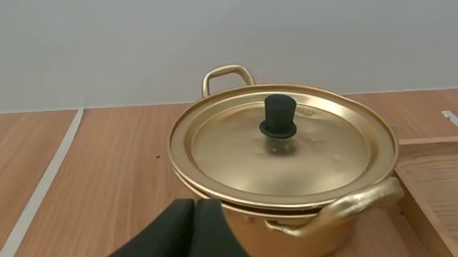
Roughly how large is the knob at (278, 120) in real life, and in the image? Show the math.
Real span ≈ 3.2 cm
Edge pixels: (278, 94), (278, 138)
Apparent span = 138 - 94 = 44 px
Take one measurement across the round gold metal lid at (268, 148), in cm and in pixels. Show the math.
Real span ≈ 16.3 cm
Edge pixels: (169, 148), (396, 148)
Apparent span = 396 - 169 = 227 px
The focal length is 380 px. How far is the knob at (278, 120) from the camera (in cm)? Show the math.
Distance = focal length * real span / apparent span = 380 * 3.2 / 44 = 27.6 cm
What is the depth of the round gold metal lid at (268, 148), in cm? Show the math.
Distance = focal length * real span / apparent span = 380 * 16.3 / 227 = 27.3 cm
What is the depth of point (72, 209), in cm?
32.8
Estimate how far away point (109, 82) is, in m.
0.47
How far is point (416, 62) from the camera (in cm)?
49.2
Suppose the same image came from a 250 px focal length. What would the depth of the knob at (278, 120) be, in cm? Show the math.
Distance = focal length * real span / apparent span = 250 * 3.2 / 44 = 18.2 cm
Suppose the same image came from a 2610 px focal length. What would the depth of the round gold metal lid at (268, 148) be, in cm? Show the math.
Distance = focal length * real span / apparent span = 2610 * 16.3 / 227 = 187.4 cm
